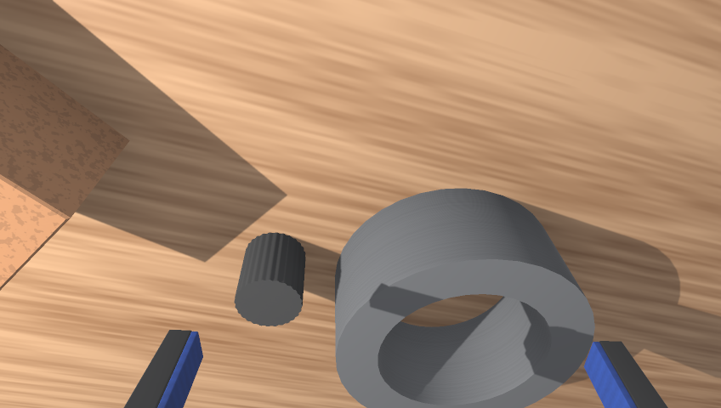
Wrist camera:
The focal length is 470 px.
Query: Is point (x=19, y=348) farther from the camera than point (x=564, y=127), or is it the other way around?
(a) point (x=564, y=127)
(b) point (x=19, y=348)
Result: b
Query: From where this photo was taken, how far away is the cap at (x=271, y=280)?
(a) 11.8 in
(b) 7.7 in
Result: b
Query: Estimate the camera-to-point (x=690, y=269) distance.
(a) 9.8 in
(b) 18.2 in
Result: a
